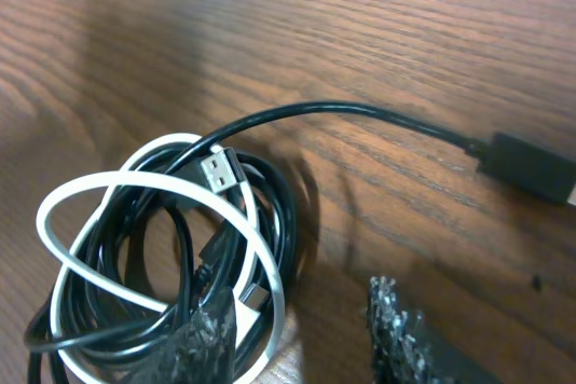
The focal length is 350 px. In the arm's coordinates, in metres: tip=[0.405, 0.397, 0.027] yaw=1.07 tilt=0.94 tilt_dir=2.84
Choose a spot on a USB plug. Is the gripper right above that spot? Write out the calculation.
USB plug: at (520, 163)
Going straight down, the gripper lands at: (315, 333)
Offset right in the image ≈ 0.074 m
Offset up in the image ≈ 0.050 m
Image right, in the arm's axes = (cos(yaw), sin(yaw)) = (cos(1.07), sin(1.07)) = (0.480, 0.877)
Image up, in the arm's axes = (-sin(yaw), cos(yaw)) = (-0.877, 0.480)
Move = offset right * image right + offset up * image up = 0.074 * (0.480, 0.877) + 0.050 * (-0.877, 0.480) = (-0.008, 0.089) m
Goal = tip + move = (0.405, 0.397) + (-0.008, 0.089) = (0.397, 0.486) m
Distance to move = sqrt((-0.008)^2 + 0.089^2) = 0.089 m
Lined up (within 0.02 m)? 0.089 >= 0.02, so no
